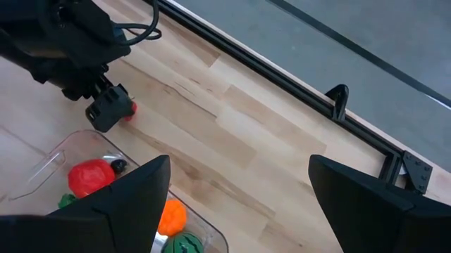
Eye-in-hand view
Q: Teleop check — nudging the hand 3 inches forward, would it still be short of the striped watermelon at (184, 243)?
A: Yep
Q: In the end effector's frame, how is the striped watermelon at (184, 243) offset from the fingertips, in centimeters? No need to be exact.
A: Left 7 centimeters, down 21 centimeters, forward 15 centimeters
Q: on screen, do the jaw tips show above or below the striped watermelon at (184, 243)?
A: Above
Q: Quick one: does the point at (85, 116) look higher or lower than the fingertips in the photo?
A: Higher
